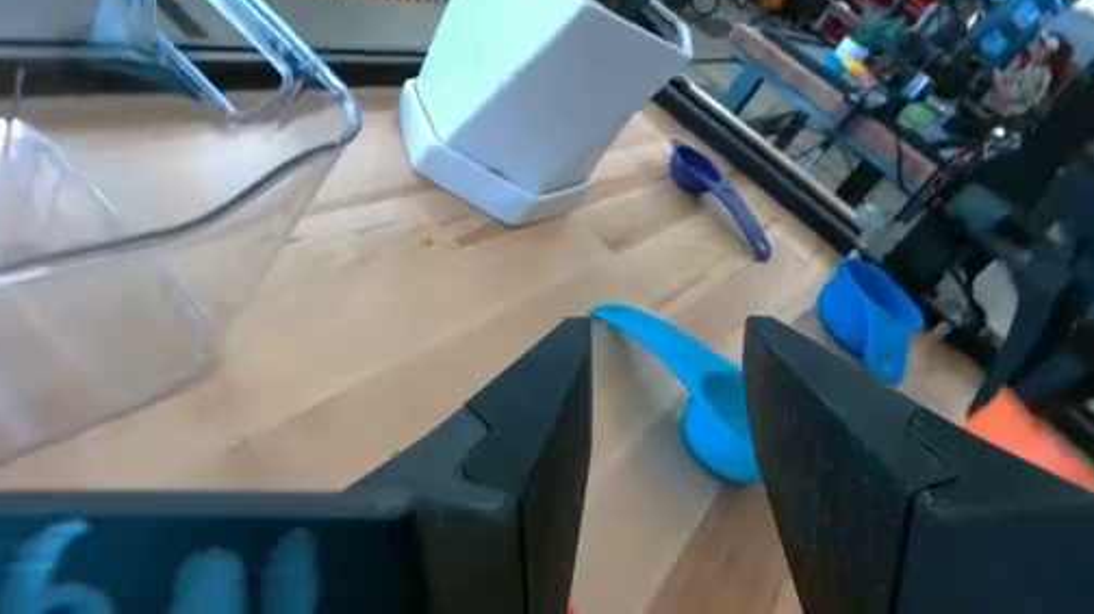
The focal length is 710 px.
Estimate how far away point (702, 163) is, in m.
0.644
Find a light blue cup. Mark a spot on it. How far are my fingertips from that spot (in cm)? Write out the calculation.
Where the fingertips would meet: at (677, 352), depth ≈ 11.0 cm
Light blue cup: at (864, 309), depth ≈ 51.4 cm
Ahead = object depth − fingertip depth = 51.4 − 11.0 = 40.4 cm
Right of the fingertips ≈ 17.5 cm
Down from the fingertips ≈ 3.9 cm
Straight-line distance = √(ahead² + right² + down²) = √(40.4² + 17.5² + 3.9²) = 44.2 cm
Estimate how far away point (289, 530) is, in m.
0.035
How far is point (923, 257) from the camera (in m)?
0.691
